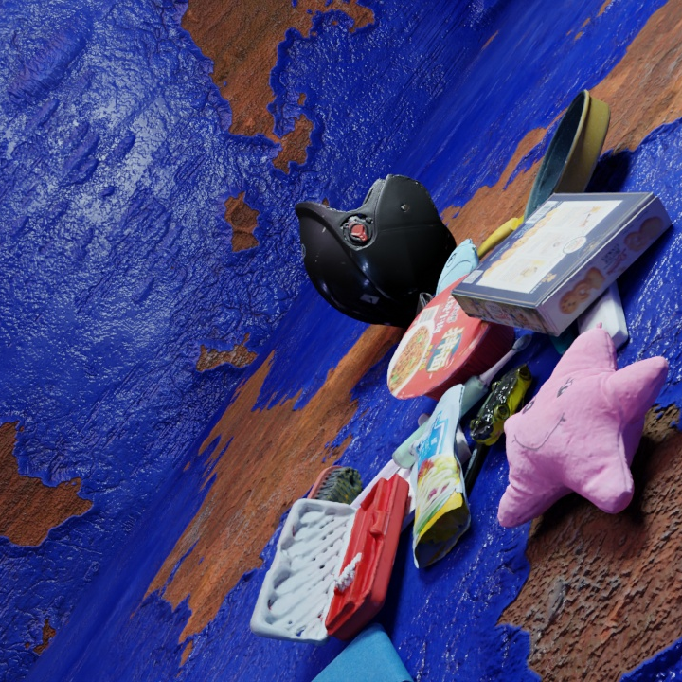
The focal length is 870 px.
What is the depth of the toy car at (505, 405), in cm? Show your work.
Endpoints: (525, 364), (479, 444)
Physical size ≈ 9.5 cm
Size in pixels = √((525 - 479)² + (444 - 364)²) = 92 px
Depth = focal length × physical size / size in pixels = 870 × 9.5 / 92 = 89.8 cm
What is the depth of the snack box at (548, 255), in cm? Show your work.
Endpoints: (496, 323), (629, 192)
Physical size ≈ 20.0 cm
Size in pixels = √((629 - 496)² + (323 - 192)²) = 187 px
Depth = focal length × physical size / size in pixels = 870 × 20.0 / 187 = 93.0 cm
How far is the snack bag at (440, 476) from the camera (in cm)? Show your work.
Endpoints: (442, 396), (442, 558)
Physical size ≈ 16.8 cm
Size in pixels = 558 - 396 = 162 px
Depth = focal length × physical size / size in pixels = 870 × 16.8 / 162 = 90.2 cm
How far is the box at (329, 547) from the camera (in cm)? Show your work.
Endpoints: (394, 473), (340, 640)
Physical size ≈ 18.3 cm
Size in pixels = √((394 - 340)² + (640 - 473)²) = 176 px
Depth = focal length × physical size / size in pixels = 870 × 18.3 / 176 = 90.5 cm
